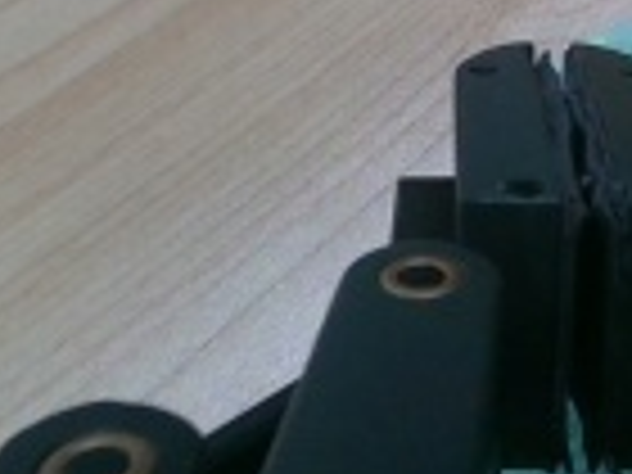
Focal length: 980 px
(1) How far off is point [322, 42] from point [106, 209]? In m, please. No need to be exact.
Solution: 0.04 m
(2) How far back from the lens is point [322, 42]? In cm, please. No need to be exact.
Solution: 15 cm
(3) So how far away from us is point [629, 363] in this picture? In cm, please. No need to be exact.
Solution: 8 cm
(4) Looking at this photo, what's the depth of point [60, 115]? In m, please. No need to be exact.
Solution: 0.15 m
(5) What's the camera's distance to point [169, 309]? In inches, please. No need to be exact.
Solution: 6 in
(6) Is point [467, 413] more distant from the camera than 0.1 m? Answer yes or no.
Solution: No
